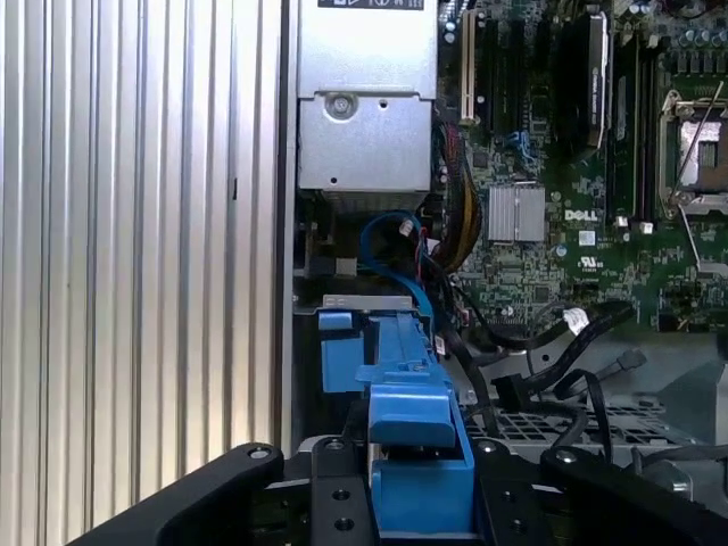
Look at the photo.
- How far from the surface at (659, 349) is the surface at (59, 323)? No need to be exact.
- 50 cm.
- distance from the surface at (373, 156) to the surface at (523, 29)? No need to be exact.
- 23 cm.
- Find the distance between the surface at (373, 156) and the camera. No need to be exact.
- 21 cm.
- Can you tell how far the surface at (59, 323) is from the camera? No need to be exact.
- 38 cm.
